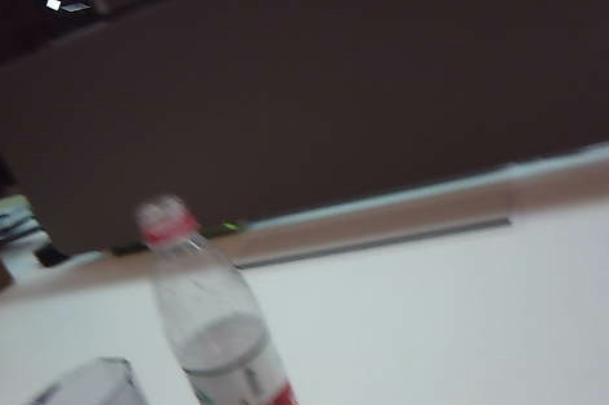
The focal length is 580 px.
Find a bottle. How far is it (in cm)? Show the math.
Pixel: (218, 332)
Edges: (184, 368), (268, 333)
Apparent size = sqrt((268 - 184)^2 + (368 - 333)^2) = 91 px
Physical size ≈ 5.8 cm
Distance from the camera = focal length * physical size / apparent size = 580 * 5.8 / 91 = 37.0 cm
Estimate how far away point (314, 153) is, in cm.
85.0
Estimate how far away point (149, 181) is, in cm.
95.8
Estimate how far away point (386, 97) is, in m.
0.77
